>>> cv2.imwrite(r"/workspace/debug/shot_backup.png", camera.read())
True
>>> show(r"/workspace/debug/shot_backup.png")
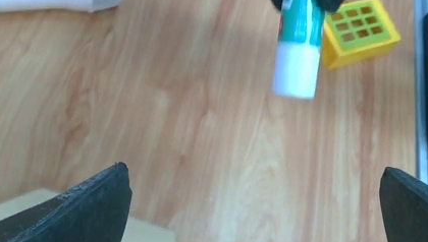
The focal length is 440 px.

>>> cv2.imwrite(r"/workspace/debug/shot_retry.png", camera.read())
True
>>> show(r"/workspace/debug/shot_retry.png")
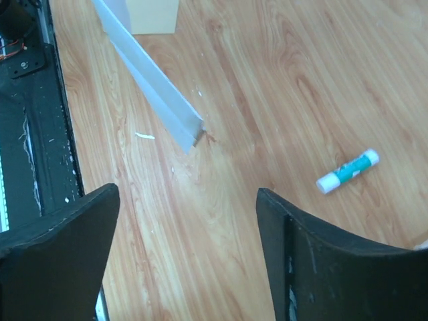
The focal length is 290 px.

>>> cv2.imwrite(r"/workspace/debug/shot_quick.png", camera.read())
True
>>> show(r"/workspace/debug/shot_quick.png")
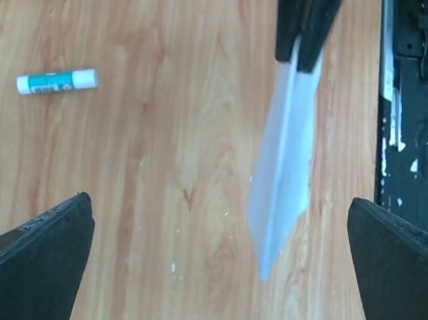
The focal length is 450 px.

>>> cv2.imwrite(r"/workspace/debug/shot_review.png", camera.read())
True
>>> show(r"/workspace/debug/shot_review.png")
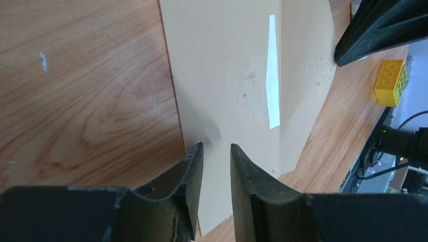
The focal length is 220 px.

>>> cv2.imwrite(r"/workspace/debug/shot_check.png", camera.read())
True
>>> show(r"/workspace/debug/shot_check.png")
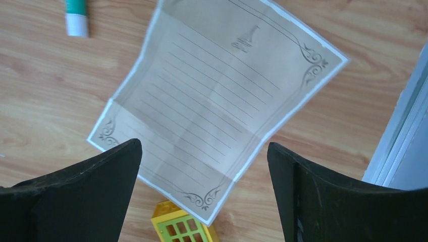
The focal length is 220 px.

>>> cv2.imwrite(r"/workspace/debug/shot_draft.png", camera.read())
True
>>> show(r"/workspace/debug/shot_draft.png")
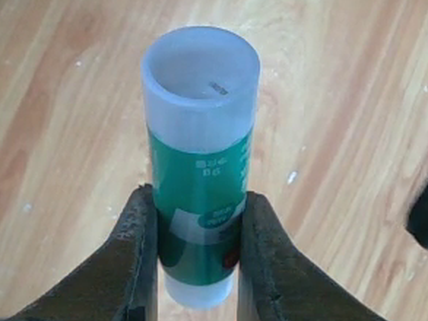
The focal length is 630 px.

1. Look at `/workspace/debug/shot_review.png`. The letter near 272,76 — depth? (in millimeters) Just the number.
190
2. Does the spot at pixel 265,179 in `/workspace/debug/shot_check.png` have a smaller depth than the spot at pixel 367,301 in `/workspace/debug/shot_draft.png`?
Yes
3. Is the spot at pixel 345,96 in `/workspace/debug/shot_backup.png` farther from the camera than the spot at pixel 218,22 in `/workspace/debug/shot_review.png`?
Yes
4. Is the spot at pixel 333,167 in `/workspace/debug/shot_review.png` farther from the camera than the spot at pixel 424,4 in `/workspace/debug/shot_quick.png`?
No
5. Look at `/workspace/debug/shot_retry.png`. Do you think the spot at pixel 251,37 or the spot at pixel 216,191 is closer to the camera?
spot at pixel 216,191
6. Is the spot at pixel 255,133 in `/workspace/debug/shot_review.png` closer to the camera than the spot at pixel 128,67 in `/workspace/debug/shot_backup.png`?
Yes
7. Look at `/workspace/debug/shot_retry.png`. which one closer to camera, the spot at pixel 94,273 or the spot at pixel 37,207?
spot at pixel 94,273
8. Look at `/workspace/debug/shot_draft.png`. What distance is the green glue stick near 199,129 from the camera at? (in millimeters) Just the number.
101
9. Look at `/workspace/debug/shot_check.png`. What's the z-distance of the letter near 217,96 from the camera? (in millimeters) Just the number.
262
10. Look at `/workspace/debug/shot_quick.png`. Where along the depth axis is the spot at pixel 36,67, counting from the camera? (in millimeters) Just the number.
500
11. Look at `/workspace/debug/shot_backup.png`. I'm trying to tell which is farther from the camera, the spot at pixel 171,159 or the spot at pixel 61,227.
spot at pixel 171,159
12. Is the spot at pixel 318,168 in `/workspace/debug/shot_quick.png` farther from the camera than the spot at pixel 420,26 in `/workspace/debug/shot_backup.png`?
No
